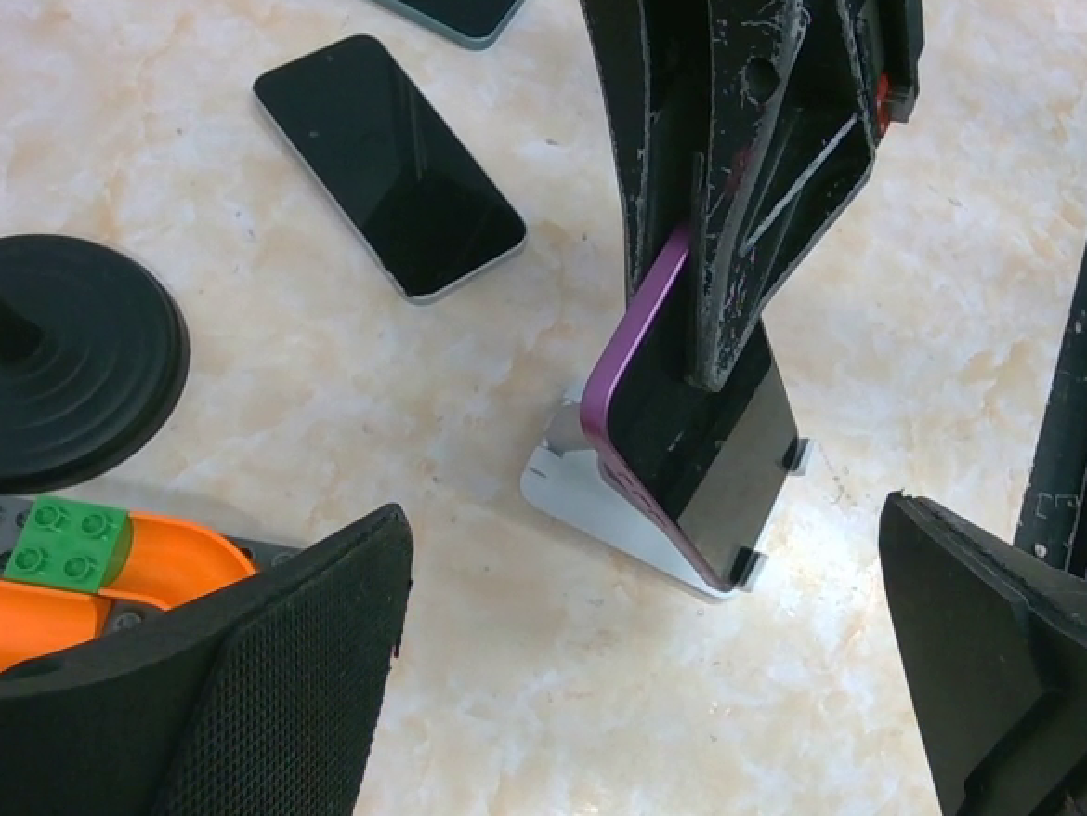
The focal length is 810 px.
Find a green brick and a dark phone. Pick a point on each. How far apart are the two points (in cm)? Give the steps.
Green brick: at (71, 552), depth: about 28.8 cm
Dark phone: at (420, 201), depth: about 39.2 cm
Offset across the image: about 18.2 cm
Depth offset = 39.2 - 28.8 = 10.4 cm
Total distance = sqrt(offset across the image^2 + depth offset^2) = sqrt(18.2^2 + 10.4^2) = 21.0 cm
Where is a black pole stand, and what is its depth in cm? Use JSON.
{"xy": [26, 344], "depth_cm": 31.4}
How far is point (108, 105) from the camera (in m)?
0.384
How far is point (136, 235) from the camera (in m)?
0.364
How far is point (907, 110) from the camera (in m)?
0.216
